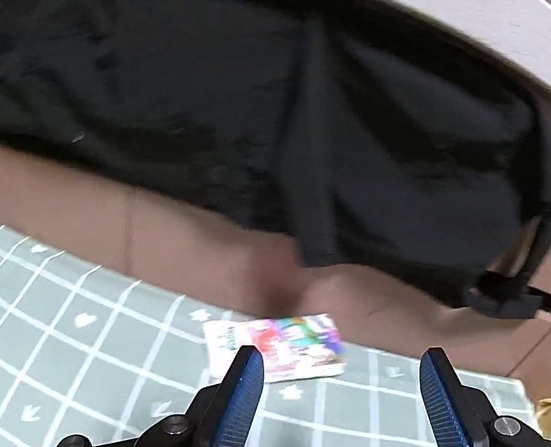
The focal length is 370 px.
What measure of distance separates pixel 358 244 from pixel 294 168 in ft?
0.264

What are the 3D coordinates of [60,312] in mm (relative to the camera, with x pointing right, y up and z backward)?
(-192, -71, -275)

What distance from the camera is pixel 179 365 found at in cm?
27.1

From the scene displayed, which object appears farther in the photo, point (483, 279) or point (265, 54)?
point (483, 279)

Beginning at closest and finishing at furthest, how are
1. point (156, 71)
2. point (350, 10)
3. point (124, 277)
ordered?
point (350, 10) < point (156, 71) < point (124, 277)

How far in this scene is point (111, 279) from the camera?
323 mm

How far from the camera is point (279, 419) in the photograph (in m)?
0.252

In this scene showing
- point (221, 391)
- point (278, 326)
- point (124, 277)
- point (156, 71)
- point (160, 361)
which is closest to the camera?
point (221, 391)

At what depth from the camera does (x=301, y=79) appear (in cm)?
21.3

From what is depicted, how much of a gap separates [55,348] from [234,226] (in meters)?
0.183

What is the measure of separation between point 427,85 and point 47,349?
34.1 cm

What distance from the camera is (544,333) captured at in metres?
0.306

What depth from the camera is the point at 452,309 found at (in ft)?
1.004

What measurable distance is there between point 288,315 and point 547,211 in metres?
0.244

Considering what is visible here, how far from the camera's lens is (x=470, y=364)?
33.8cm

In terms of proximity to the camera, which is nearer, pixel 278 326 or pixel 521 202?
pixel 521 202

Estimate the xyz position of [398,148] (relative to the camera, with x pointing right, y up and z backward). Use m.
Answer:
(0.083, 0.053, -0.238)

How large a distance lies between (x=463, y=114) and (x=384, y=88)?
0.055m

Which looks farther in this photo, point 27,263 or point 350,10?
point 27,263

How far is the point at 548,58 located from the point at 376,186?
0.153 meters

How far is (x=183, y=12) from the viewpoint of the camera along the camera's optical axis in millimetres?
206

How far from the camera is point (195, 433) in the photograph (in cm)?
7.2

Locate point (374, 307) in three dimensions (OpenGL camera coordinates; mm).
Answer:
(89, -76, -317)
